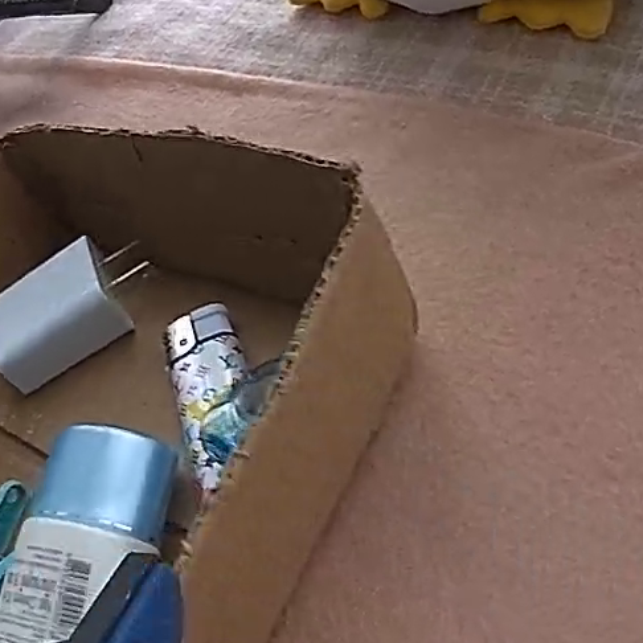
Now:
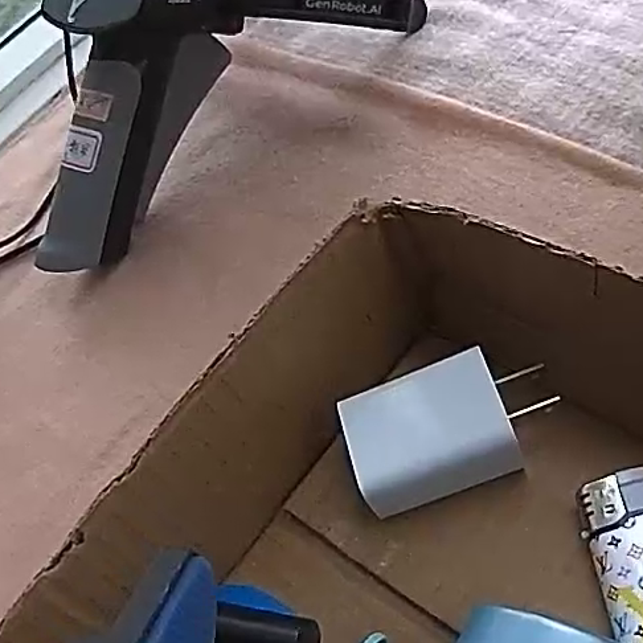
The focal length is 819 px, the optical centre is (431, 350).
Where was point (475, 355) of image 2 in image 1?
[83, 243]
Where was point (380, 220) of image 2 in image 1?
[0, 149]
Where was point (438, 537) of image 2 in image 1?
[69, 401]
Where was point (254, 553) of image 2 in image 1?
out of view
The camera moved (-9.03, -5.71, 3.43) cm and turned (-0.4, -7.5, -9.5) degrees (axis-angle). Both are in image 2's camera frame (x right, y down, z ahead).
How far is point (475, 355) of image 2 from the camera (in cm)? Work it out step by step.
In image 1: (83, 243)
Lens distortion: too large to triangulate
Estimated depth ≈ 24.0 cm
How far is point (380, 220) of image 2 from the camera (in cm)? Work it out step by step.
In image 1: (0, 149)
Lens distortion: too large to triangulate
Estimated depth ≈ 24.0 cm
